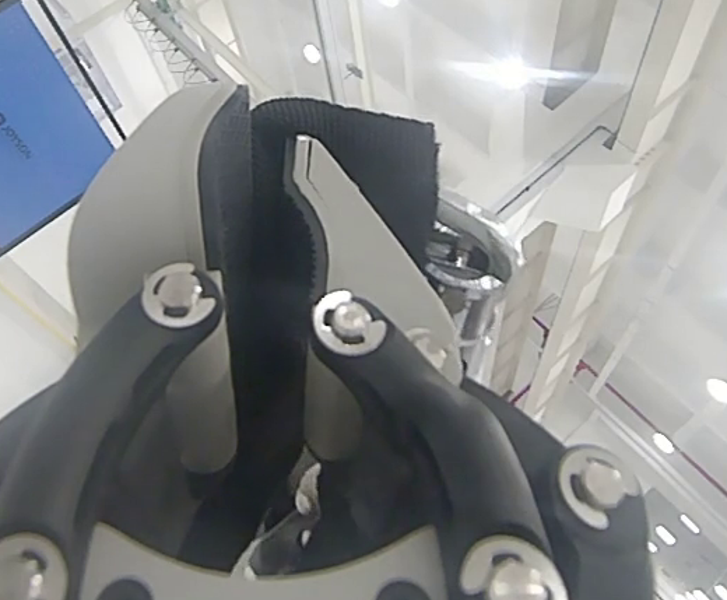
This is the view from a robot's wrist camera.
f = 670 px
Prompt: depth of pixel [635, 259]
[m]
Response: 6.728 m

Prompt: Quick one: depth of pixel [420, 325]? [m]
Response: 0.106 m

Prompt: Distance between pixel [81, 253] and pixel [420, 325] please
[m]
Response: 0.057 m

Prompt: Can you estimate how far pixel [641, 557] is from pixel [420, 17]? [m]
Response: 5.823 m

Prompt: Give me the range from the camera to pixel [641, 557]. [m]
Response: 0.079 m

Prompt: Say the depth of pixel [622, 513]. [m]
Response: 0.083 m

